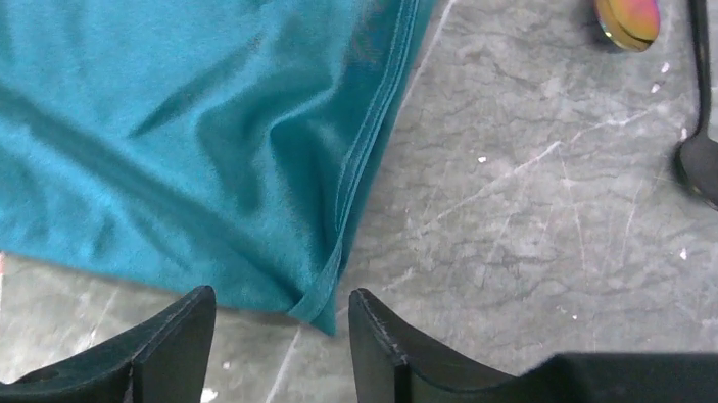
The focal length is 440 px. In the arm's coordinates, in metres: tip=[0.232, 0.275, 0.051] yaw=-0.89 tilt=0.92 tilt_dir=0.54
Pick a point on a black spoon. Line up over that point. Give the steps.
Black spoon: pixel (701, 150)
Where the gripper would land: (269, 289)
Error right in the image ≈ 0.238 m
Error up in the image ≈ 0.072 m
Image right, in the arm's axes = (cos(yaw), sin(yaw)) = (cos(-0.89), sin(-0.89)) = (0.629, -0.777)
Image up, in the arm's axes = (-sin(yaw), cos(yaw)) = (0.777, 0.629)
Move = error right × image right + error up × image up = 0.238 × (0.629, -0.777) + 0.072 × (0.777, 0.629) = (0.206, -0.140) m
Target = tip + move = (0.232, 0.275) + (0.206, -0.140) = (0.438, 0.135) m
Length of the move = √(0.206² + (-0.140)²) = 0.249 m
Lined up already (within 0.02 m)? 0.249 ≥ 0.02, so no
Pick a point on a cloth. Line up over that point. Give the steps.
Cloth: pixel (139, 140)
Where the gripper would land: (269, 289)
Error right in the image ≈ -0.054 m
Error up in the image ≈ 0.063 m
Image right, in the arm's axes = (cos(yaw), sin(yaw)) = (cos(-0.89), sin(-0.89)) = (0.629, -0.777)
Image up, in the arm's axes = (-sin(yaw), cos(yaw)) = (0.777, 0.629)
Move = error right × image right + error up × image up = -0.054 × (0.629, -0.777) + 0.063 × (0.777, 0.629) = (0.015, 0.082) m
Target = tip + move = (0.232, 0.275) + (0.015, 0.082) = (0.247, 0.357) m
Length of the move = √(0.015² + 0.082²) = 0.083 m
Lined up already (within 0.02 m)? 0.083 ≥ 0.02, so no
